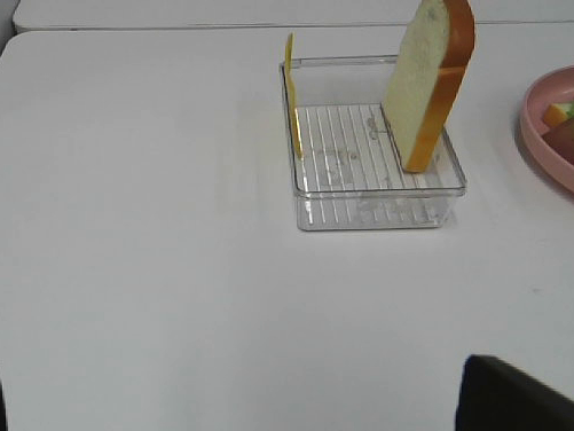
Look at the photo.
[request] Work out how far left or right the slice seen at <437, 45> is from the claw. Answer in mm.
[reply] Right by 168 mm.
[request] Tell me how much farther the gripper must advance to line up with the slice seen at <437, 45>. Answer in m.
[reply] 0.373 m.
